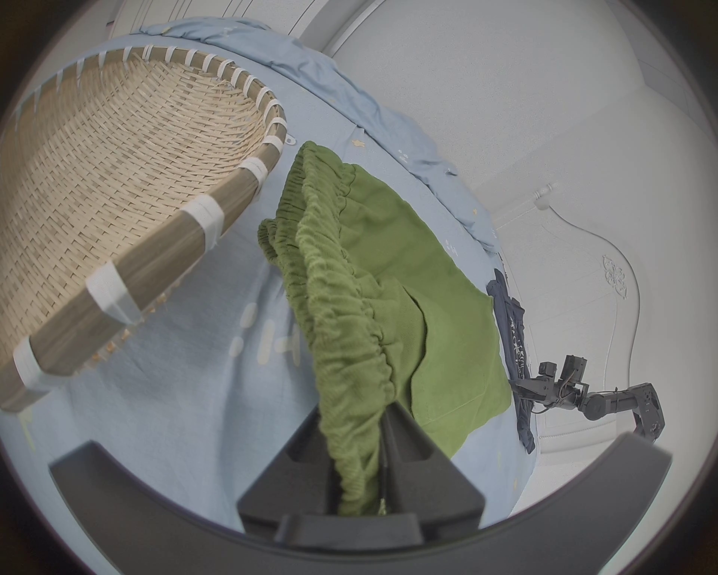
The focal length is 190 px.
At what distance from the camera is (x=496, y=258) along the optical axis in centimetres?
86.1

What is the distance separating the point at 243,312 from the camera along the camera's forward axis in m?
0.108

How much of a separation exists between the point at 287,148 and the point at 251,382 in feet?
0.811

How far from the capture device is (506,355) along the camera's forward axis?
44.7 cm

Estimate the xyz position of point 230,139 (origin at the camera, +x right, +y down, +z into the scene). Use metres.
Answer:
(-0.105, -0.122, 0.117)

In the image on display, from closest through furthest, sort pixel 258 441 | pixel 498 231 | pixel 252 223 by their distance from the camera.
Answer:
pixel 258 441, pixel 252 223, pixel 498 231

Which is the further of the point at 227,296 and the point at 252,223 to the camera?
the point at 252,223

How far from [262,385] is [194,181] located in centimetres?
14.9

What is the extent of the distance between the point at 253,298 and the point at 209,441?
0.289 ft

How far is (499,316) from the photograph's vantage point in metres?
0.493

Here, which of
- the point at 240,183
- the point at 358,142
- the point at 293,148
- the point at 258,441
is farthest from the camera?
the point at 358,142

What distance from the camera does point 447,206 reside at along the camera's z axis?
0.569m

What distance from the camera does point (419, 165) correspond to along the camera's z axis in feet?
1.573

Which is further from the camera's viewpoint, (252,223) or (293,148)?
(293,148)

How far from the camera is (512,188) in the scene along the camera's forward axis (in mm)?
1129

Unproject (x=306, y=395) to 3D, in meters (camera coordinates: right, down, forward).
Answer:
(-0.034, 0.070, 0.114)

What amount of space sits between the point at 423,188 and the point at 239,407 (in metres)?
0.585

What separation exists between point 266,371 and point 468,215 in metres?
0.747

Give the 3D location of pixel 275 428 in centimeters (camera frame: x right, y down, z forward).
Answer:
(-5.0, 8.3, 9.4)

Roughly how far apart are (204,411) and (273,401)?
0.040m

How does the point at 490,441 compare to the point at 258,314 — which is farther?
the point at 490,441

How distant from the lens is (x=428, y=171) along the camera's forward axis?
1.632ft

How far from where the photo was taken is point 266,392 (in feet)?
0.328
